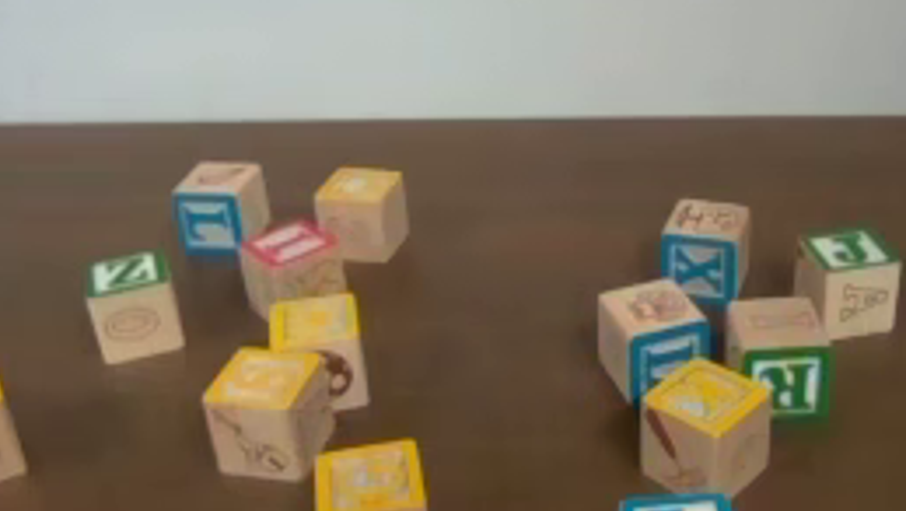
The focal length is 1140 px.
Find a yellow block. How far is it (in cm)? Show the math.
Position in the image: (362, 477)
Edges: (316, 489), (423, 471)
Apparent size = √((423 − 316)² + (489 − 471)²) = 109 px
Real size ≈ 3.1 cm
Depth = focal length × real size / apparent size = 1140 × 3.1 / 109 = 32.4 cm
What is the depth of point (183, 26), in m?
0.629
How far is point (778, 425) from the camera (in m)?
0.396
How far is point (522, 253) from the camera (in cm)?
50.9
